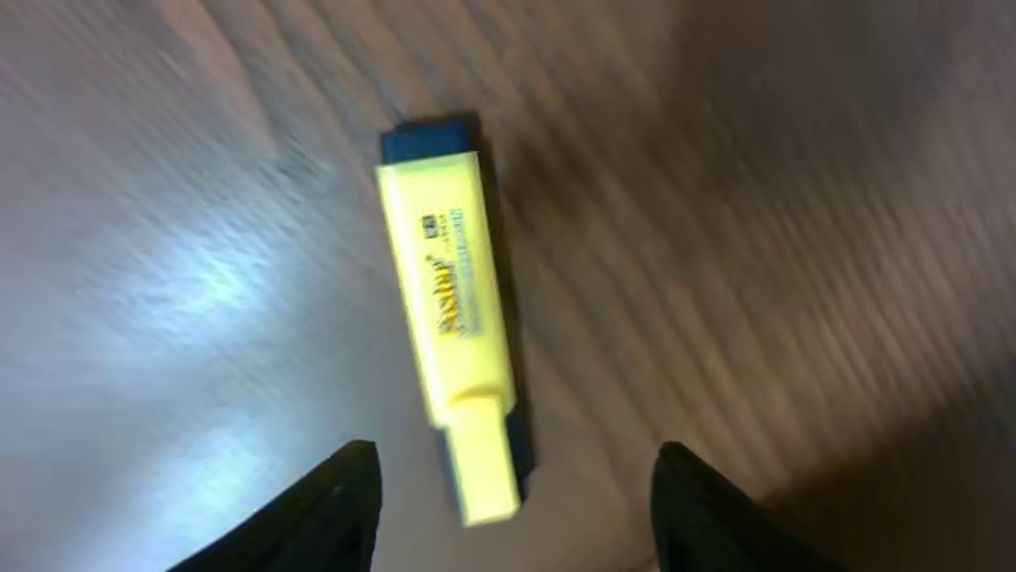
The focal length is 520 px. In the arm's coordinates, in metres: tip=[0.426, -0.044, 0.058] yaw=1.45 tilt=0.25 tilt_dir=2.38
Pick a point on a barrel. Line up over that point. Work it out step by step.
Barrel: at (450, 302)
Where the gripper would land: (481, 361)
Offset right in the picture ≈ -0.008 m
Offset up in the picture ≈ 0.017 m
Picture right, in the arm's axes = (cos(yaw), sin(yaw)) = (cos(1.45), sin(1.45)) = (0.121, 0.993)
Picture up, in the arm's axes = (-sin(yaw), cos(yaw)) = (-0.993, 0.121)
Move = offset right * picture right + offset up * picture up = -0.008 * (0.121, 0.993) + 0.017 * (-0.993, 0.121) = (-0.018, -0.006) m
New position = tip + move = (0.426, -0.044) + (-0.018, -0.006) = (0.408, -0.050) m
Distance to move = sqrt((-0.018)^2 + (-0.006)^2) = 0.019 m
Lined up before the move (within 0.02 m)? 0.019 < 0.02, so yes
